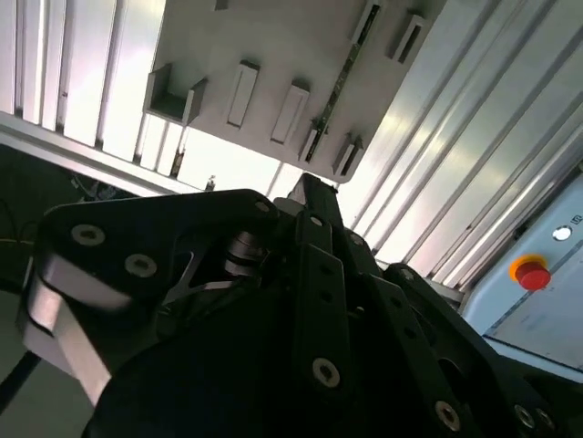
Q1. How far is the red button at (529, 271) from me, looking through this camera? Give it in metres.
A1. ~0.36 metres

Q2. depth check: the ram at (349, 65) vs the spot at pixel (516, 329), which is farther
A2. the spot at pixel (516, 329)

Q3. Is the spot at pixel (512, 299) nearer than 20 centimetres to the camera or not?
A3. no

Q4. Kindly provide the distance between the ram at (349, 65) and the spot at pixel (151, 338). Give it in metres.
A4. ~0.29 metres

